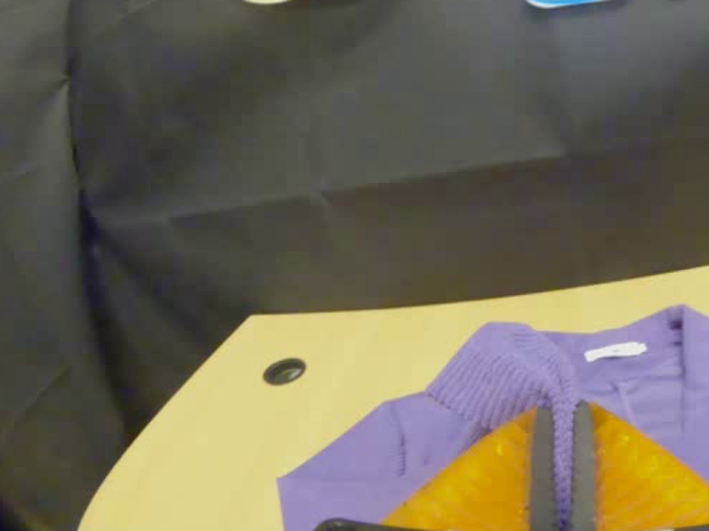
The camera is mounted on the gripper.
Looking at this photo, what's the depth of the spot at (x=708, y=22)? 0.310 metres
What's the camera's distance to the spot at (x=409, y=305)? 0.639 metres
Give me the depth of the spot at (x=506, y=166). 0.492 metres
